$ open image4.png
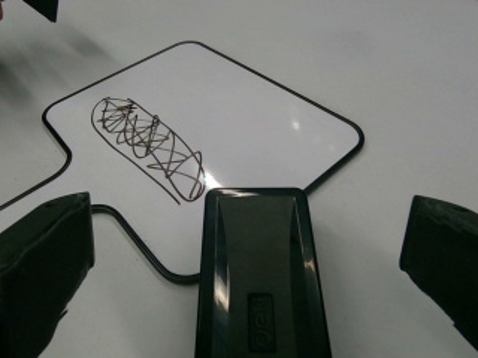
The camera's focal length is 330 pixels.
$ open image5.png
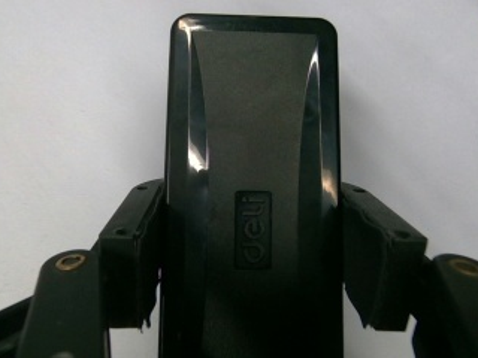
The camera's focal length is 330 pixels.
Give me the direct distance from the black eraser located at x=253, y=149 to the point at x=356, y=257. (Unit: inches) 1.3 inches
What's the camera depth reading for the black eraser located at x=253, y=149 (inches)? 3.1 inches
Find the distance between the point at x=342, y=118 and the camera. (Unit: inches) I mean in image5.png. 5.6 inches
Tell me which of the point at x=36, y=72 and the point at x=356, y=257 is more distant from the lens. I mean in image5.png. The point at x=36, y=72
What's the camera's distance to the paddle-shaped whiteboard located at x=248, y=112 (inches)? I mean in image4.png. 9.6 inches
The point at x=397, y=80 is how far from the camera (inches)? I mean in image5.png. 5.8 inches
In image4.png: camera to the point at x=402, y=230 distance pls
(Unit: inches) 7.1 inches
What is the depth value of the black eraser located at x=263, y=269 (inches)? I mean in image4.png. 5.3 inches
